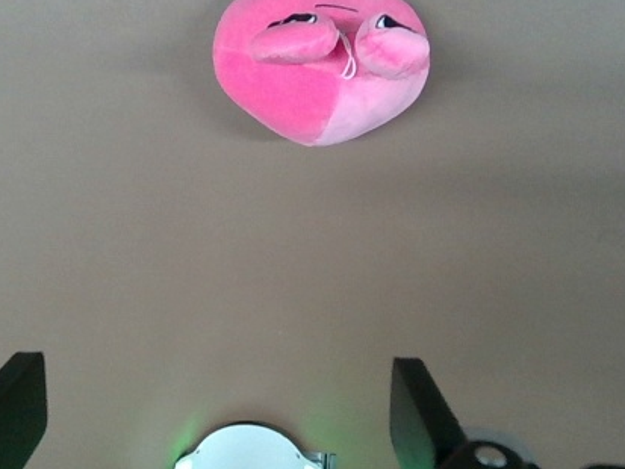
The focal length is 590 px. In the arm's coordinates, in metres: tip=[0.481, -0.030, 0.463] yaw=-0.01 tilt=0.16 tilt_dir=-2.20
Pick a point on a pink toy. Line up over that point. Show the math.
Pink toy: pixel (318, 56)
Going straight down, the gripper lands at: (286, 138)
Error right in the picture ≈ 0.030 m
Error up in the picture ≈ 0.085 m
Picture right, in the arm's axes = (cos(yaw), sin(yaw)) = (cos(-0.01), sin(-0.01)) = (1.000, -0.010)
Picture up, in the arm's axes = (-sin(yaw), cos(yaw)) = (0.010, 1.000)
Move = error right * picture right + error up * picture up = 0.030 * (1.000, -0.010) + 0.085 * (0.010, 1.000) = (0.031, 0.085) m
Target = tip + move = (0.481, -0.030) + (0.031, 0.085) = (0.512, 0.055) m
Distance to move = sqrt(0.031^2 + 0.085^2) = 0.090 m
Already lined up (within 0.02 m)? 0.090 >= 0.02, so no
